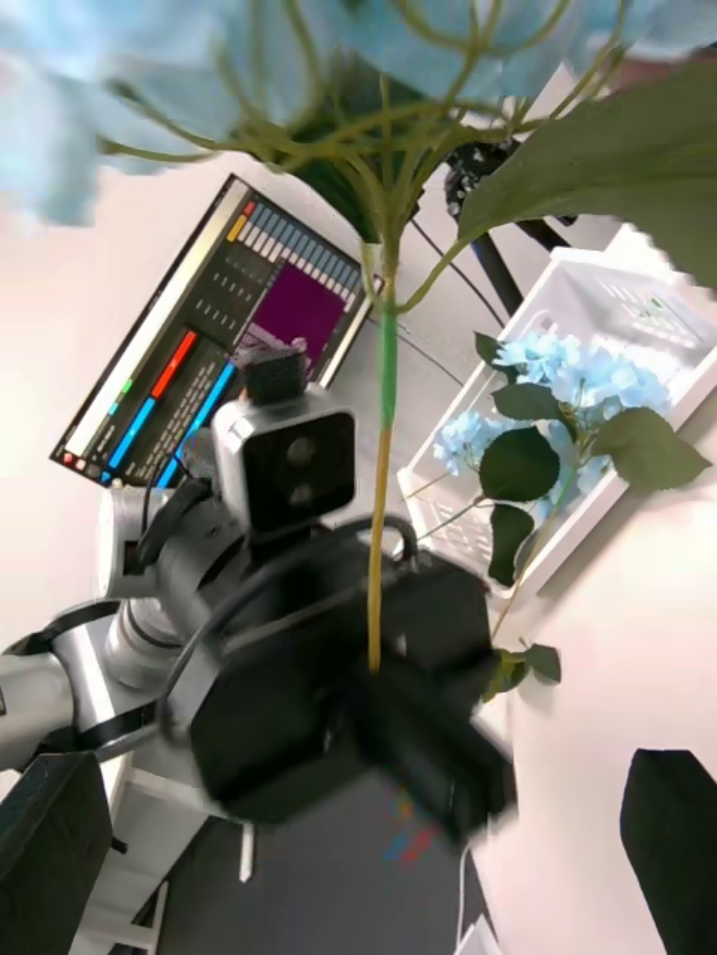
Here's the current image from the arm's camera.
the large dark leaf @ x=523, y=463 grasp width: 3 inches.
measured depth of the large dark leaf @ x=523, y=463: 25 inches.
